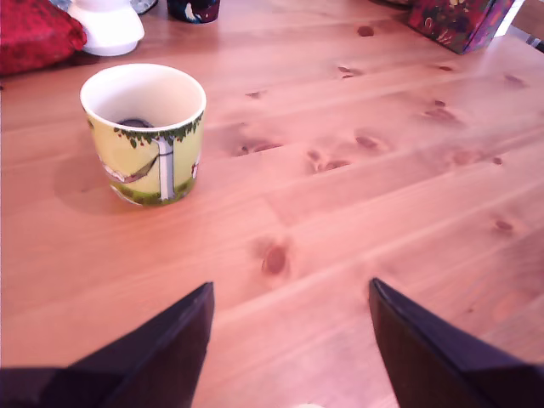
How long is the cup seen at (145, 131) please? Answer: About 108 millimetres.
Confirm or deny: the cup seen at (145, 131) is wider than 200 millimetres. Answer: No.
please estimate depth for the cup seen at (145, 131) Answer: Close to 245 millimetres.
